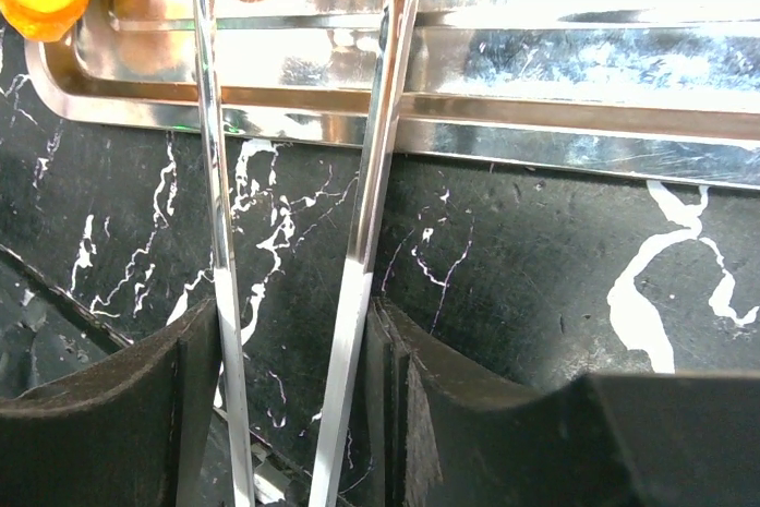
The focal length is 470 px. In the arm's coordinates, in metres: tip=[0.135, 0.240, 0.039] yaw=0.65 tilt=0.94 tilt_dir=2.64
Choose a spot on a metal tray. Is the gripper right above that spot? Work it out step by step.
Metal tray: at (615, 79)
Going straight down, the gripper lands at: (328, 296)
Offset right in the image ≈ 0.087 m
Offset up in the image ≈ 0.065 m
Image right, in the arm's axes = (cos(yaw), sin(yaw)) = (cos(0.65), sin(0.65)) = (0.796, 0.605)
Image up, in the arm's axes = (-sin(yaw), cos(yaw)) = (-0.605, 0.796)
Move = offset right × image right + offset up × image up = 0.087 × (0.796, 0.605) + 0.065 × (-0.605, 0.796) = (0.030, 0.104) m
Target = tip + move = (0.135, 0.240) + (0.030, 0.104) = (0.165, 0.344) m
Distance to move = √(0.030² + 0.104²) = 0.108 m
Lined up (within 0.02 m)? 0.108 ≥ 0.02, so no
